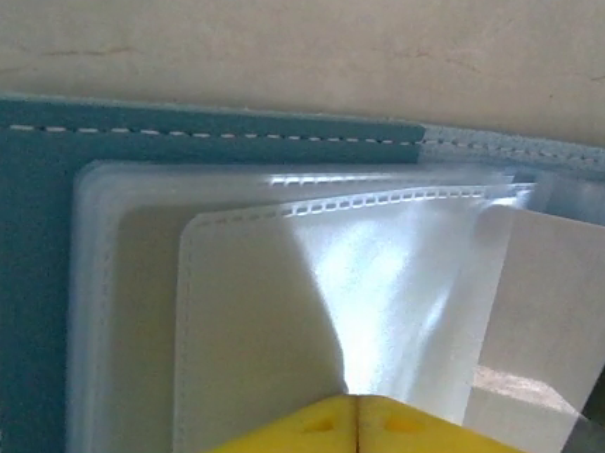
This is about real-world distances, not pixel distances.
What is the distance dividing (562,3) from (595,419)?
0.250 feet

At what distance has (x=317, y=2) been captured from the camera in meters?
0.069

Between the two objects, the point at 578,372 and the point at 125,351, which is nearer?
the point at 125,351

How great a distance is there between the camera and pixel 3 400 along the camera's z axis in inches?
2.93

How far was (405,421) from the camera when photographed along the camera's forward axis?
79 mm

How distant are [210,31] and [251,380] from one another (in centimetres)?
5.1

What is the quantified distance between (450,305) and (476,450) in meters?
0.035

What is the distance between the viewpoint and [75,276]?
7.0 centimetres

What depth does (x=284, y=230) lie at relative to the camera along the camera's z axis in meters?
0.078

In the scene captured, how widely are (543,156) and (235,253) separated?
58mm

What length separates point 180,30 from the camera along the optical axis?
2.53 inches

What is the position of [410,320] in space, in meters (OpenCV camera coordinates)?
(0.019, 0.017, 0.097)

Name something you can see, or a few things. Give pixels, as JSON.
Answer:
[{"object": "clear sleeve", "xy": [332, 286]}]

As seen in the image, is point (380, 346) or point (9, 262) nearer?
point (9, 262)

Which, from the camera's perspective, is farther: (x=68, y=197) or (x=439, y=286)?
(x=439, y=286)

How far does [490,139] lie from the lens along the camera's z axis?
0.089m

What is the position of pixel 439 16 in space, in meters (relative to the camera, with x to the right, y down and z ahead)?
(0.020, -0.030, 0.076)

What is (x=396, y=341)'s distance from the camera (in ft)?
0.321
